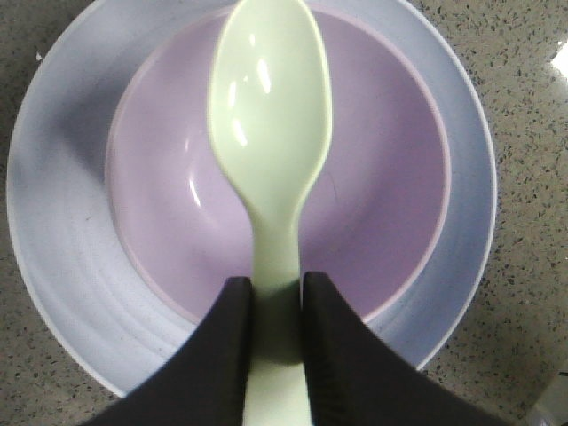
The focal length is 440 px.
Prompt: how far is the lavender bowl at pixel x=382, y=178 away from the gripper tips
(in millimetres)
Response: 107 millimetres

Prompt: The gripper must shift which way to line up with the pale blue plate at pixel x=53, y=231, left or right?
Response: left

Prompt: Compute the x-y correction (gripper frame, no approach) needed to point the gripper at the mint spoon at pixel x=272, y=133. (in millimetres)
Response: left by 1 millimetre, up by 44 millimetres

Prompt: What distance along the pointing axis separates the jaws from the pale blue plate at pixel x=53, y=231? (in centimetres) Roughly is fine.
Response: 7 centimetres

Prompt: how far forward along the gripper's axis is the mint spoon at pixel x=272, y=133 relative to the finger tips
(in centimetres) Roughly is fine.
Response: 2 centimetres

